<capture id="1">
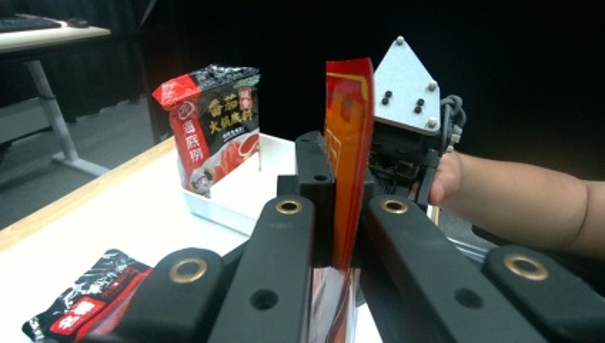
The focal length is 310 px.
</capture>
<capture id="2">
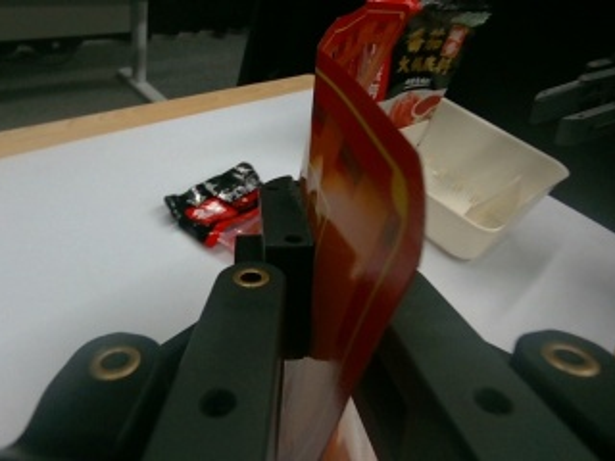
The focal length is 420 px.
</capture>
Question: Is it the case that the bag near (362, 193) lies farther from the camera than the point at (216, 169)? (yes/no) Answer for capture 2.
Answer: No.

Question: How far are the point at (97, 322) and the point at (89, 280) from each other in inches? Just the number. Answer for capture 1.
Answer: 2.5

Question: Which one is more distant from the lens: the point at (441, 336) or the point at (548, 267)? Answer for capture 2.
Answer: point at (548, 267)

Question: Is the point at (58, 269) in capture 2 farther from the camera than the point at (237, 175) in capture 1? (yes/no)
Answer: No.

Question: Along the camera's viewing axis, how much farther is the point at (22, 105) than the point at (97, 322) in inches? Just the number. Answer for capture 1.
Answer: 46.4

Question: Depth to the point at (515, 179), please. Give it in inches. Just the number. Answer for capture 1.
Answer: 13.8

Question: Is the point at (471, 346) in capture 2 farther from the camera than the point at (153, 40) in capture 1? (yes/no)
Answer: No.

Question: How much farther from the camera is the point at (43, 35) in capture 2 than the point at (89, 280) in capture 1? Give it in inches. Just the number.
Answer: 45.7

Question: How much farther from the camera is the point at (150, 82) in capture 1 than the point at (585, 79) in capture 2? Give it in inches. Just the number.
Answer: 43.3

